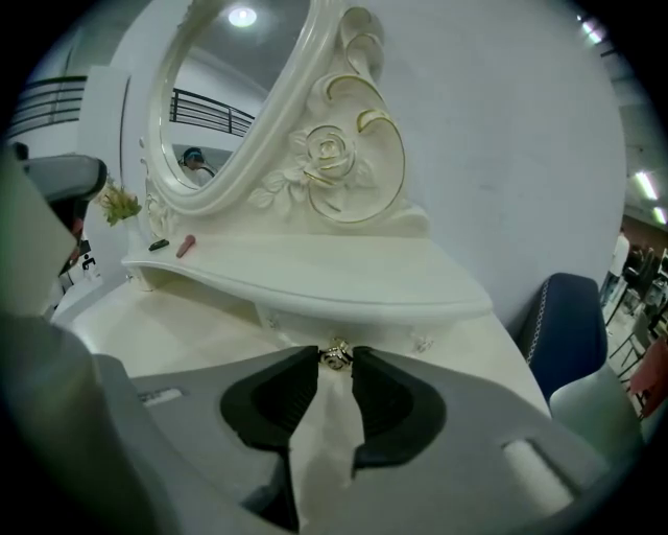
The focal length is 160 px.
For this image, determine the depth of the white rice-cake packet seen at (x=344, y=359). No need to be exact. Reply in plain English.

I don't see a white rice-cake packet.

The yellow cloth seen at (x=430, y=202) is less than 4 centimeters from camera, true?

The camera can't see the yellow cloth from here.

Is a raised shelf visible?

Yes

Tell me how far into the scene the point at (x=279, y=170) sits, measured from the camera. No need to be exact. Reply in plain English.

Its depth is about 18 centimeters.

